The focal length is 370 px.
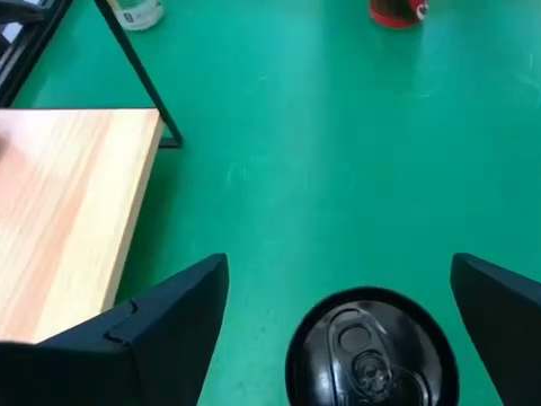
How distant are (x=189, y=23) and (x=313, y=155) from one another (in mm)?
243

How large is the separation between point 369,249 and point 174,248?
6.66 inches

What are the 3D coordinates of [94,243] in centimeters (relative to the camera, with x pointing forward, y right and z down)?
(28.5, -13.1, 3.0)

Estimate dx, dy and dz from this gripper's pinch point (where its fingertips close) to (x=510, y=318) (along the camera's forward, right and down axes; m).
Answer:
(-0.033, 0.032, 0.005)

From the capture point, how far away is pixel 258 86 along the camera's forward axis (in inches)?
15.51

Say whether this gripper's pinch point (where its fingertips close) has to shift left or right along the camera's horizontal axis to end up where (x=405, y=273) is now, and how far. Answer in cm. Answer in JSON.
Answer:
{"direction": "right", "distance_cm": 9.0}

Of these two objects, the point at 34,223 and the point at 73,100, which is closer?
the point at 34,223

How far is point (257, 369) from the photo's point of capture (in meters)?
0.27

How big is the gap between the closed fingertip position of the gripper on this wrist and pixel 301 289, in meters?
0.20

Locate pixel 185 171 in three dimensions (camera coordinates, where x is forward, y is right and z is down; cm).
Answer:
(36.1, -8.0, -3.0)

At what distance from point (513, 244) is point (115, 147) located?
342 millimetres

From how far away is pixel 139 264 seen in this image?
0.32m

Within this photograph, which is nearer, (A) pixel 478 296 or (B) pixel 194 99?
(A) pixel 478 296

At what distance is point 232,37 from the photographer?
16.90 inches

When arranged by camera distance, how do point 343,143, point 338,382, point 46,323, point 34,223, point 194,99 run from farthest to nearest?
point 194,99 > point 343,143 > point 34,223 > point 46,323 > point 338,382

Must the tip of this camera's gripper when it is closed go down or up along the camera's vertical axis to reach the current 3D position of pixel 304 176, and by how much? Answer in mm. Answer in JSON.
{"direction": "up", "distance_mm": 45}

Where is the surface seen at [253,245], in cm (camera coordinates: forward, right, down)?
(32.0, -1.4, 3.7)

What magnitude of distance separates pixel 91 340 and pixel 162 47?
1.428ft

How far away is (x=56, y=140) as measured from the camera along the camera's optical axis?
0.33 metres

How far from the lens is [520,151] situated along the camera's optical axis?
31.4cm

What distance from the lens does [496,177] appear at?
310 millimetres

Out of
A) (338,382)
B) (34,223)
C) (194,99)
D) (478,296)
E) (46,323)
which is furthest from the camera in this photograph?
(194,99)

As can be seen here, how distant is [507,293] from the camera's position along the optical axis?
7.5cm

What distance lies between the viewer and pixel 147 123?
32.3 cm

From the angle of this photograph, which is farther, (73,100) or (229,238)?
(73,100)

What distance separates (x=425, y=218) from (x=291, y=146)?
0.465 feet

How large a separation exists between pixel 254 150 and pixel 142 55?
19.0 cm
